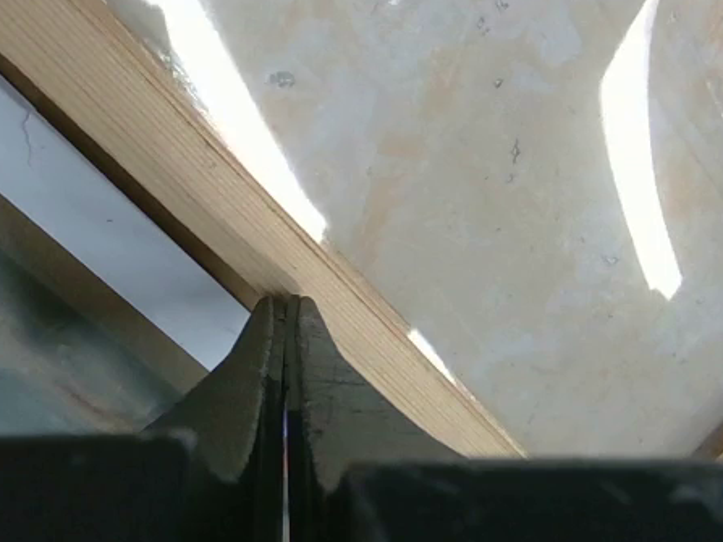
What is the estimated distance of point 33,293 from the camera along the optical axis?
0.459 ft

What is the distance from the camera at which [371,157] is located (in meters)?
0.168

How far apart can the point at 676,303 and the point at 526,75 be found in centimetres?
10.2

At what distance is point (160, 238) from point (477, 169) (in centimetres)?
8.4

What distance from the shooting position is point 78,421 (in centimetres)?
15.6

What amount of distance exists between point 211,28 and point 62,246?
0.055m

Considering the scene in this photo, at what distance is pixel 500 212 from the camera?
19.2 centimetres

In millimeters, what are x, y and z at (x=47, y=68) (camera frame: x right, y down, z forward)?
(-58, -37, 121)

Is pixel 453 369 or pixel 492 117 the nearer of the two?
pixel 492 117

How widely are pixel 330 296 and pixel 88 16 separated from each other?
7.8 cm

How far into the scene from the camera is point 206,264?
0.501 feet

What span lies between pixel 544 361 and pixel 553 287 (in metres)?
0.025

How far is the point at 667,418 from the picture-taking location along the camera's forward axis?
0.845 ft

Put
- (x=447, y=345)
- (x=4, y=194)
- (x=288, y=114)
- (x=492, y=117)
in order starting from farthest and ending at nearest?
(x=447, y=345) > (x=492, y=117) > (x=288, y=114) > (x=4, y=194)

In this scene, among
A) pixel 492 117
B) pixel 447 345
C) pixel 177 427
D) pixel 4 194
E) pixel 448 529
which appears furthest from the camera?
pixel 447 345

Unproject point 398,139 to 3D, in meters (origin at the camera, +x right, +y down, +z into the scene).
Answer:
(0.009, -0.032, 0.170)

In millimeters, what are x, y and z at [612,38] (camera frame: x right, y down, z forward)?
(66, -62, 188)

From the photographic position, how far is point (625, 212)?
0.213 meters

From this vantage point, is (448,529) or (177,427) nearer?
(448,529)

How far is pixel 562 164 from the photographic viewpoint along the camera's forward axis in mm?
195

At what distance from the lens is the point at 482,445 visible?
0.656ft

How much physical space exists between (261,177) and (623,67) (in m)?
0.105

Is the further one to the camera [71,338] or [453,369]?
[453,369]
